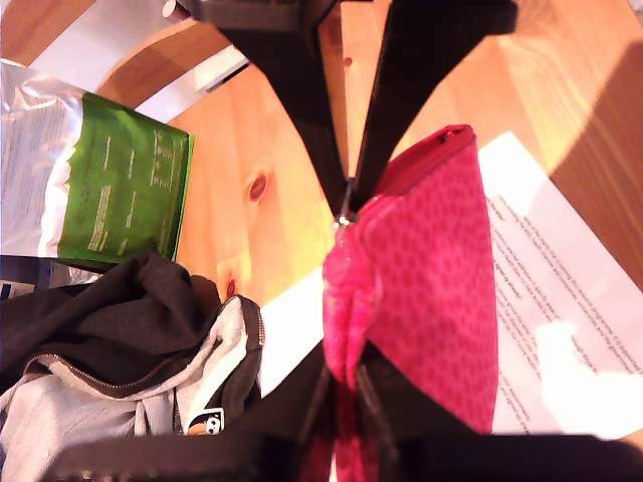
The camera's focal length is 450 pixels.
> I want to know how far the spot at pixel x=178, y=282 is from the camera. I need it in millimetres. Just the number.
425
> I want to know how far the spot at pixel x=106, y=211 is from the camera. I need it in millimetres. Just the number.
454
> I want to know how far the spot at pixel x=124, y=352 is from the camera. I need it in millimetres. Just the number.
430
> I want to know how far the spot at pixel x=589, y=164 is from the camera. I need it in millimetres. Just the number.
312
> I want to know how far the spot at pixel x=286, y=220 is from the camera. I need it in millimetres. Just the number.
447
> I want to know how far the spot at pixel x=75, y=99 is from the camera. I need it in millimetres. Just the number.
443
